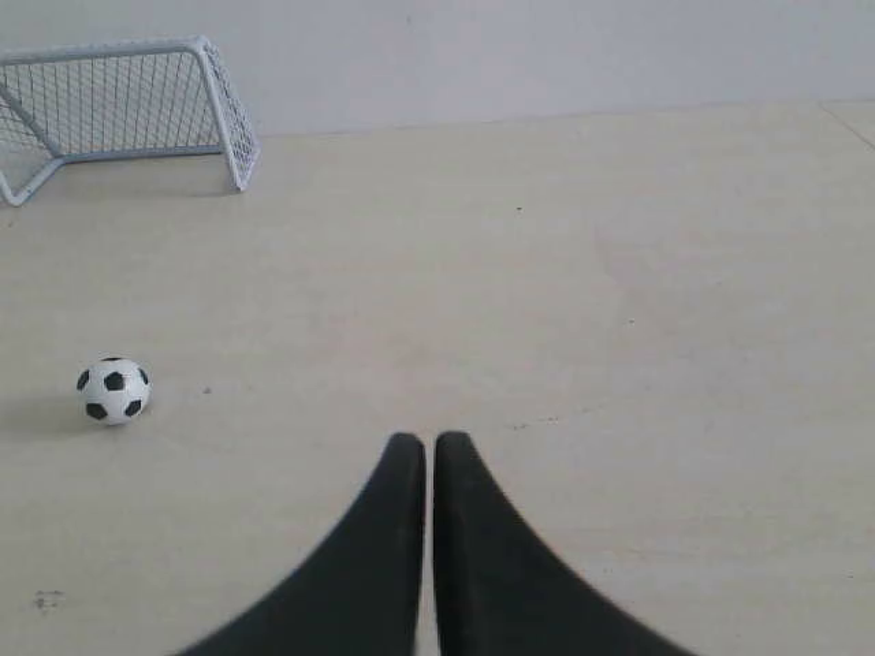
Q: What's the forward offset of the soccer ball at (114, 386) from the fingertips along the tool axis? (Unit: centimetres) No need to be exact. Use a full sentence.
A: The forward offset of the soccer ball at (114, 386) from the gripper's fingertips along the gripper's axis is 21 cm.
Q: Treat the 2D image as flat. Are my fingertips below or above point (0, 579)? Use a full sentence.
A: The fingertips appear above point (0, 579) in the 2D image.
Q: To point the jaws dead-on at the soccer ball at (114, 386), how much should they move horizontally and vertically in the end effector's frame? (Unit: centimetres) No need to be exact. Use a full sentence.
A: To line the gripper up with the soccer ball at (114, 386) in its own frame, it should move 16 cm to the left and 9 cm down.
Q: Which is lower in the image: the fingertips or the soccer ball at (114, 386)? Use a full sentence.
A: The fingertips are lower in the image.
